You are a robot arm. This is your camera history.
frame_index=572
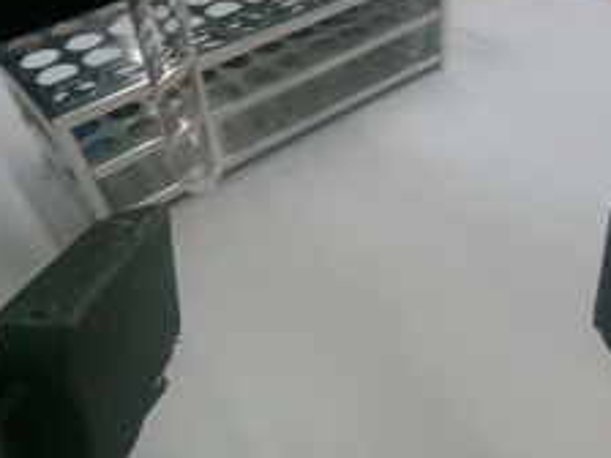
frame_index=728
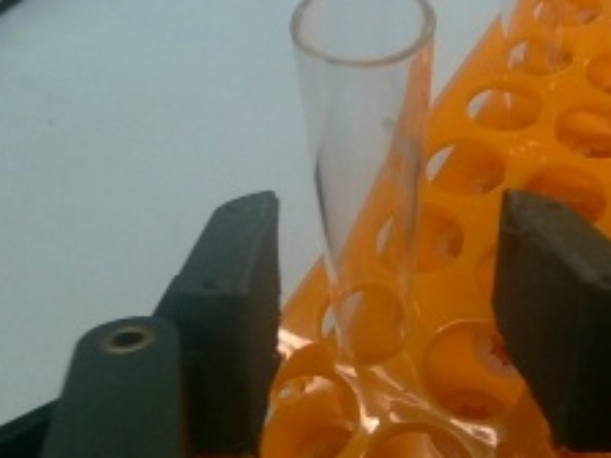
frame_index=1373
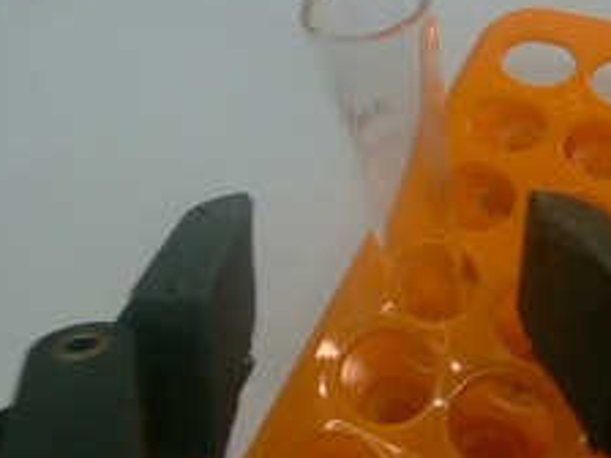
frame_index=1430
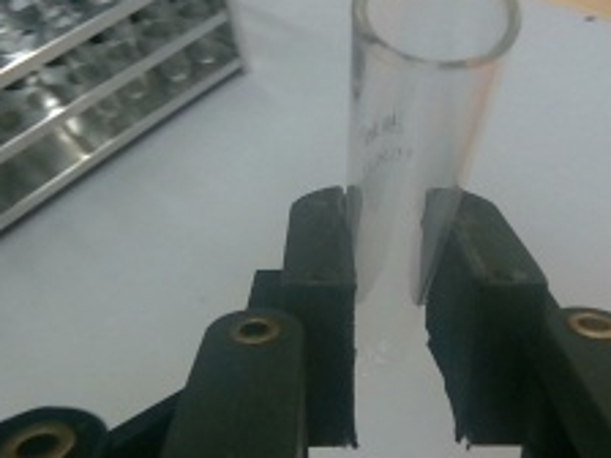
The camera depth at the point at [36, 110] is 283 millimetres.
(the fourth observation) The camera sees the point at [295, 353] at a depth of 69 millimetres.
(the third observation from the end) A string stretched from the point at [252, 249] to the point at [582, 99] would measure 100 millimetres.
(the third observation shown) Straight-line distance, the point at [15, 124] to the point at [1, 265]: 68 millimetres.
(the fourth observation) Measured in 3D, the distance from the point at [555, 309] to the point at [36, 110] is 267 millimetres.
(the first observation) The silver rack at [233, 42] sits 296 millimetres from the camera.
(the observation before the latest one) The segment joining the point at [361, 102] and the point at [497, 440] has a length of 68 millimetres.
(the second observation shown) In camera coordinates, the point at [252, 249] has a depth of 82 millimetres.
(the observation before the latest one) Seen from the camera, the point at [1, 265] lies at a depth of 208 millimetres.
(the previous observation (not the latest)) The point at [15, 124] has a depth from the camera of 245 millimetres.
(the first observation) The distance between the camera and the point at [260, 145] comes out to 337 millimetres.
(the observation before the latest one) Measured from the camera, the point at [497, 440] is 105 millimetres away.
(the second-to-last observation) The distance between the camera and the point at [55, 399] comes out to 64 millimetres.
